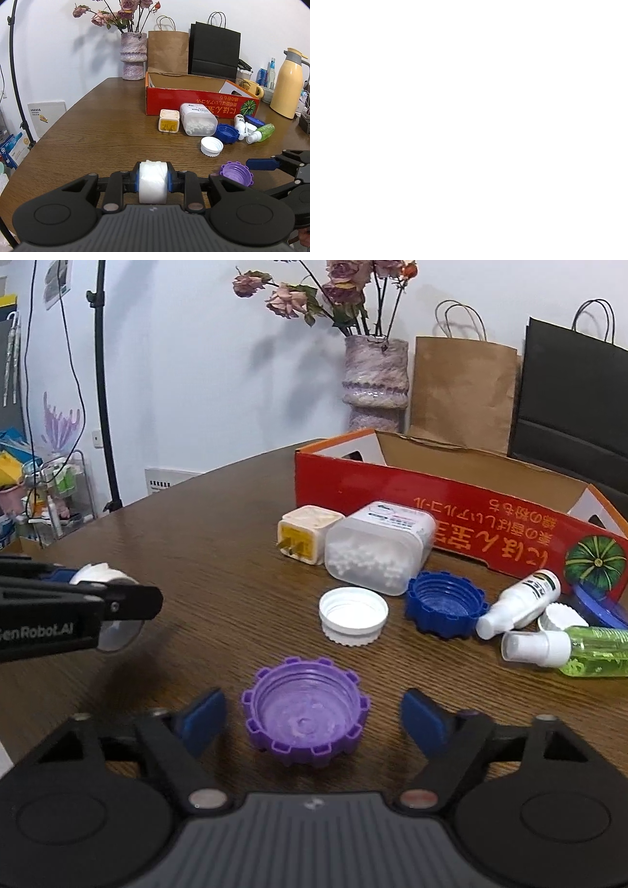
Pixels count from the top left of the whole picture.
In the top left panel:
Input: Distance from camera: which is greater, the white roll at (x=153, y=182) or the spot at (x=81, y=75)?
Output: The spot at (x=81, y=75) is farther.
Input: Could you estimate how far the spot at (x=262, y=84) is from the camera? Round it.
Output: 72 centimeters.
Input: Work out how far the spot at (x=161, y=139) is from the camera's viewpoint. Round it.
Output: 27 centimeters, roughly.
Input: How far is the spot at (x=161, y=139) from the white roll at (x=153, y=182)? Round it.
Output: Best guess: 17 centimeters.
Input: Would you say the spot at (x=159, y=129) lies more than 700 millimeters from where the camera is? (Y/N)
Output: N.
